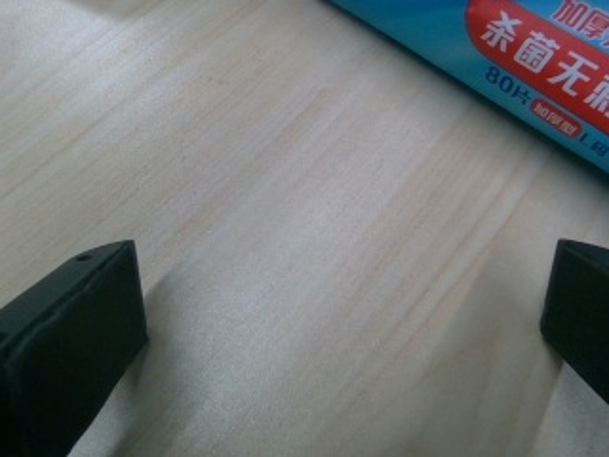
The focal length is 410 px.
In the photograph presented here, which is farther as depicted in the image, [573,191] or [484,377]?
[573,191]

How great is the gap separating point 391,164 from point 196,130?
59 mm

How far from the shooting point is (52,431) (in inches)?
2.23

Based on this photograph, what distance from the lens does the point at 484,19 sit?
4.41 inches

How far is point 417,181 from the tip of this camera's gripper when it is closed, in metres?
0.03

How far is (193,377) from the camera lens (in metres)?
0.09

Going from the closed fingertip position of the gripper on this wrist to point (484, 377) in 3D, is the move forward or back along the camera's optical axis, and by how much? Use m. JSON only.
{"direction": "back", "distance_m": 0.019}

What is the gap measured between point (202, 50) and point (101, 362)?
0.11m

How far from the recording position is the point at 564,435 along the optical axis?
0.294 ft

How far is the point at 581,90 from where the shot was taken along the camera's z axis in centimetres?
10.3

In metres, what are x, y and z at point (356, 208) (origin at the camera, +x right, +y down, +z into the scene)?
(0.014, -0.005, 0.113)

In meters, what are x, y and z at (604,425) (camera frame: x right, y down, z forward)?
(0.065, 0.043, 0.090)

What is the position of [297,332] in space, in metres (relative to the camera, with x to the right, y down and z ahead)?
(-0.002, 0.025, 0.098)

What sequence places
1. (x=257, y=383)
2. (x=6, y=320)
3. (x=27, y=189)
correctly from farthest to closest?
(x=27, y=189), (x=257, y=383), (x=6, y=320)

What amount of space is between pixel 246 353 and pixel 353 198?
0.05m

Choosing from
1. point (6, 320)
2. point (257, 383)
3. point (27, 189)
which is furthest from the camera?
point (27, 189)

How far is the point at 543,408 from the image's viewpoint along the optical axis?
0.09 m

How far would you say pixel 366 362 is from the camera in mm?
96

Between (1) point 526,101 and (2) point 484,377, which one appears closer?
(2) point 484,377

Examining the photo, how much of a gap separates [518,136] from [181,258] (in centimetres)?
10.5

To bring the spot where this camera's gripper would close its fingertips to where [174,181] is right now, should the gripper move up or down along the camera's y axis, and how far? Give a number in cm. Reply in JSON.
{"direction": "up", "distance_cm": 2.1}

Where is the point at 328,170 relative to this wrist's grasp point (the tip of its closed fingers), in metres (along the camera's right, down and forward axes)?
(-0.002, -0.024, 0.005)

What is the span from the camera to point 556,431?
3.54 inches

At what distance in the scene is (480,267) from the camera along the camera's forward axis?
0.350 ft

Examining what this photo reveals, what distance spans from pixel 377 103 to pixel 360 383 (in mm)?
83
